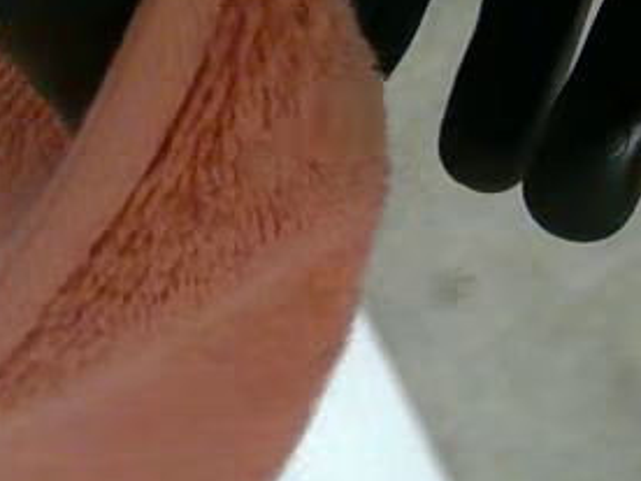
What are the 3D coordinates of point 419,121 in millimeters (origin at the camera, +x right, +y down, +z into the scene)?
(74, -87, 676)

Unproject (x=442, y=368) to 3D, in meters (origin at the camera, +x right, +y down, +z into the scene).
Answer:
(0.091, 0.094, 0.670)

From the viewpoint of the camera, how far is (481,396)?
65.4 centimetres

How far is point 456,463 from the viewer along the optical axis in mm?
665

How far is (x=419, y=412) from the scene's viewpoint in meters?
0.680

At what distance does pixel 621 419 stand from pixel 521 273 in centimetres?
12.2

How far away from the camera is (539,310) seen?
2.066 ft

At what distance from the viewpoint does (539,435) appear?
63.2cm

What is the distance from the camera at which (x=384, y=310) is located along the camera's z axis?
2.274 ft

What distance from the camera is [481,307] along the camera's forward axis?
653mm

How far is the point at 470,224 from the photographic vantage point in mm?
656

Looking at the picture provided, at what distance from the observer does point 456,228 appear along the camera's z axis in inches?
26.05

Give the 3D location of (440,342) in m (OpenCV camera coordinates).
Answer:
(0.089, 0.076, 0.670)
